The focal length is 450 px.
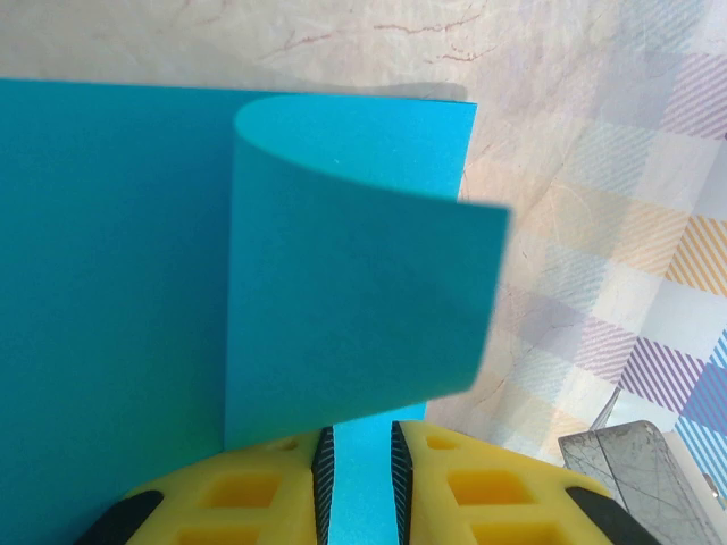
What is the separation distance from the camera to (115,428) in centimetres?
5.8

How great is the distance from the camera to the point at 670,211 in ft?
1.192

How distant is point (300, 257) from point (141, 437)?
34 mm

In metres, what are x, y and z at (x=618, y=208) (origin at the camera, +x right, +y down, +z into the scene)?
(0.132, -0.033, 0.223)

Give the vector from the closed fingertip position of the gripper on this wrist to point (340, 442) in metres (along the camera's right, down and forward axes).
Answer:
(-0.004, 0.002, 0.005)

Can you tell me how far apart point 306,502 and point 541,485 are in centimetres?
3.3

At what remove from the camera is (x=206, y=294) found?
6.0cm

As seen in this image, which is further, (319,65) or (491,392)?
(491,392)

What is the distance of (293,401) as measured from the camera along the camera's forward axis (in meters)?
0.079

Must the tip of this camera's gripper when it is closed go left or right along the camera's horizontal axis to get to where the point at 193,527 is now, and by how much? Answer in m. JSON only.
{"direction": "left", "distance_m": 0.021}

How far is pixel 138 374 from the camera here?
0.188ft

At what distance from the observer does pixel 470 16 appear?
0.268ft

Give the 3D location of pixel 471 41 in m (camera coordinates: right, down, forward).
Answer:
(0.022, -0.044, 0.084)

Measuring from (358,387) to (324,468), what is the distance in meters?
0.016

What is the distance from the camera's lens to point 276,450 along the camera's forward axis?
0.075 meters

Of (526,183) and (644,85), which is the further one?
(644,85)

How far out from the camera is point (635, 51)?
15.6 centimetres

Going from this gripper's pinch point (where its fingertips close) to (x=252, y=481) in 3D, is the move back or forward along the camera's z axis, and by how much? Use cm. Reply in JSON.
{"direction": "back", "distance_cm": 2.4}

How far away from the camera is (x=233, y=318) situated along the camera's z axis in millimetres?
65

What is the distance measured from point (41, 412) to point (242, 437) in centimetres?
3.2

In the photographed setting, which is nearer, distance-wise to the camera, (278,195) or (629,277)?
(278,195)

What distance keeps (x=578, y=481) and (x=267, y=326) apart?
5.1 centimetres

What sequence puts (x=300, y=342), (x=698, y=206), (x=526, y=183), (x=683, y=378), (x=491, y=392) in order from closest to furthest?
(x=300, y=342) < (x=526, y=183) < (x=491, y=392) < (x=698, y=206) < (x=683, y=378)

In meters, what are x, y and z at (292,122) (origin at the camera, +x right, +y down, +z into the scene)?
(-0.009, -0.021, 0.060)

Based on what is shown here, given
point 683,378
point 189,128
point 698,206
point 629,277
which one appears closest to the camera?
point 189,128

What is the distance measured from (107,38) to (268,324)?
0.042m

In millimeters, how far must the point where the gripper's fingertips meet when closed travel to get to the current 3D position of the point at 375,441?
17
